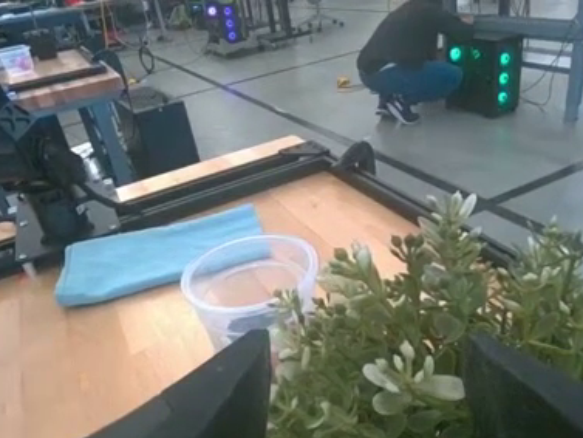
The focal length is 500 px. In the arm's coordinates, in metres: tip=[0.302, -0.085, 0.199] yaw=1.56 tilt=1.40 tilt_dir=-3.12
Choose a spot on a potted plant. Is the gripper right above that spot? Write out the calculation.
Potted plant: pixel (415, 381)
Spot straight below the gripper: (377, 392)
Offset right in the picture ~ 0.009 m
Offset up in the picture ~ 0.001 m
Picture right, in the arm's axes = (cos(yaw), sin(yaw)) = (cos(1.56), sin(1.56)) = (0.011, 1.000)
Picture up, in the arm's axes = (-sin(yaw), cos(yaw)) = (-1.000, 0.011)
Move = offset right * picture right + offset up * picture up = 0.009 * (0.011, 1.000) + 0.001 * (-1.000, 0.011) = (-0.001, 0.009) m
Goal = tip + move = (0.302, -0.085) + (-0.001, 0.009) = (0.301, -0.076) m
Length of the move = sqrt((-0.001)**2 + 0.009**2) = 0.009 m
Lined up (within 0.02 m)? 0.009 < 0.02, so yes
